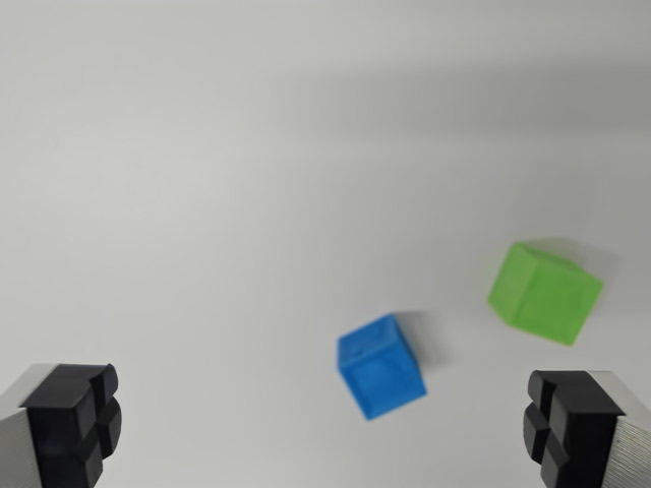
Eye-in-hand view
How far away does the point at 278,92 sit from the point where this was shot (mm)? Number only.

404

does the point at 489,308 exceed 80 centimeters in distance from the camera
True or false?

False.

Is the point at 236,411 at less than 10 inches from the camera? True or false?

False.

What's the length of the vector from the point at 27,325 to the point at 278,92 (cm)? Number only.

29.9

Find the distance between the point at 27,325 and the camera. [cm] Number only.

45.5

